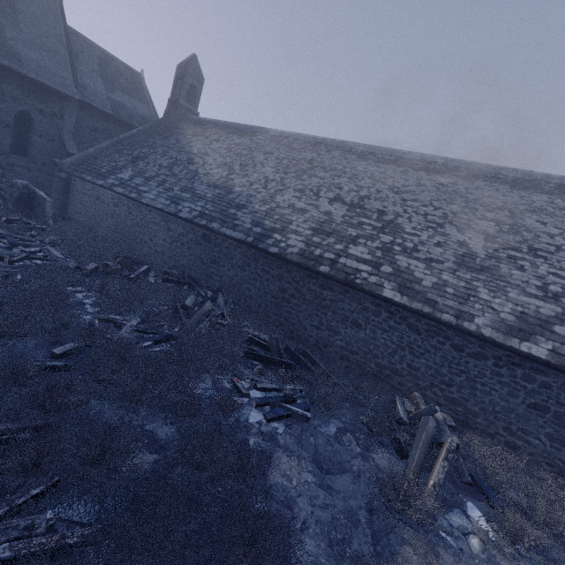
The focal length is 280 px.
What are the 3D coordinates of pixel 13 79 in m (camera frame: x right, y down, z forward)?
(-14.52, -10.94, 15.26)

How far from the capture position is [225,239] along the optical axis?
11375 mm

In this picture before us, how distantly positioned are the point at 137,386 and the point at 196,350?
2.13 metres

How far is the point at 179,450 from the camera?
446 centimetres

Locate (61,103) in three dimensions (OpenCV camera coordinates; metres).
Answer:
(-13.48, -10.90, 17.22)

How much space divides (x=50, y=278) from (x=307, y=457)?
8421 mm

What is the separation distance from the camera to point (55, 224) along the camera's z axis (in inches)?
584

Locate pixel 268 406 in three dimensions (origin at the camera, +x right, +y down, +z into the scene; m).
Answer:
(-0.31, 2.77, 6.30)

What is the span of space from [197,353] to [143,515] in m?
3.81

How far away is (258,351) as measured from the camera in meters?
8.00

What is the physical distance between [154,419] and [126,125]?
2332 cm

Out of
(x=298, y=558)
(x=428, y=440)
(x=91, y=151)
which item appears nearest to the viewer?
(x=298, y=558)

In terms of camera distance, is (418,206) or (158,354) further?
(418,206)

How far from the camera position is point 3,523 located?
2.95m

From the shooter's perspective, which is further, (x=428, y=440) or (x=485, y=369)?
(x=485, y=369)

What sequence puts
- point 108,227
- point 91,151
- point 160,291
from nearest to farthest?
point 160,291 → point 108,227 → point 91,151

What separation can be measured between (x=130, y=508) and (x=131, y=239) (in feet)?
43.9

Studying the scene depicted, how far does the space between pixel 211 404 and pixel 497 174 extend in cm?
1426

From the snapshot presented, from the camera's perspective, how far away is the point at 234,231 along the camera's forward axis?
11109 mm

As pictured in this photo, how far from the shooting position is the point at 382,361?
858cm

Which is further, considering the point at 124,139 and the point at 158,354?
the point at 124,139

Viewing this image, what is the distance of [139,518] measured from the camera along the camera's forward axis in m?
3.32

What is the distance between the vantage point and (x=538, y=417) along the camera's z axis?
6867mm
